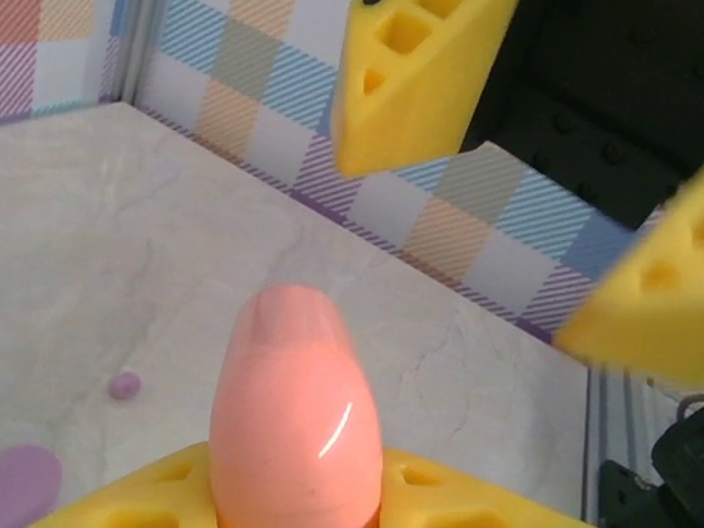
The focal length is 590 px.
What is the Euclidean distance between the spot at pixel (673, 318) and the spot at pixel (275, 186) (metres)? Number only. 0.766
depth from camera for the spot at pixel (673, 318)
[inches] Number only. 3.9
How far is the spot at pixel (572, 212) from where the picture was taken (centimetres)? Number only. 71.4
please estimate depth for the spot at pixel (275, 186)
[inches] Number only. 33.0
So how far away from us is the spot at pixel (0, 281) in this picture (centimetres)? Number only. 44.5
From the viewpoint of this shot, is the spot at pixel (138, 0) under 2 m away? yes
